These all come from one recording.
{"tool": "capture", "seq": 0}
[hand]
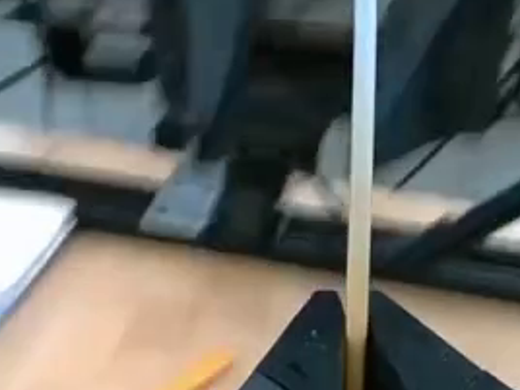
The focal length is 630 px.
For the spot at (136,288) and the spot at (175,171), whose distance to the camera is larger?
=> It's the spot at (175,171).
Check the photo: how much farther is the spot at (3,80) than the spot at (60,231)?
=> Depth difference is 2760 mm.
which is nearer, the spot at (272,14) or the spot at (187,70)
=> That would be the spot at (187,70).
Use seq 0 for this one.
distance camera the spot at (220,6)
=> The camera is 169 mm from the spot at (220,6).
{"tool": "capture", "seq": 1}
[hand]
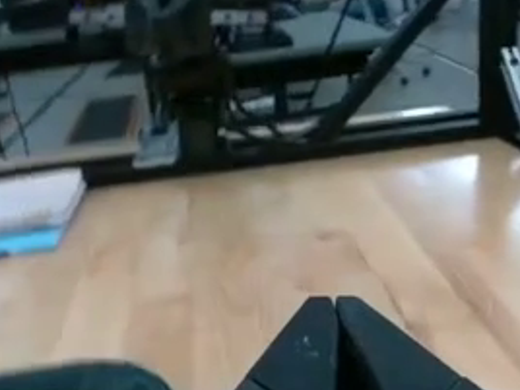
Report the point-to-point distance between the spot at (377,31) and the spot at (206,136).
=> approx 608 mm
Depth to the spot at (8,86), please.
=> Approximately 1163 mm.
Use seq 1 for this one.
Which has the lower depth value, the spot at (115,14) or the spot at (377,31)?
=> Going with the spot at (115,14).
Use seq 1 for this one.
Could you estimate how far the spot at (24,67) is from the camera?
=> 1135 mm from the camera.
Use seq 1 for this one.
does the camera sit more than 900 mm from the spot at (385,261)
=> no
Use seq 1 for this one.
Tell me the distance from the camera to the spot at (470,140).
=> Its depth is about 767 mm.
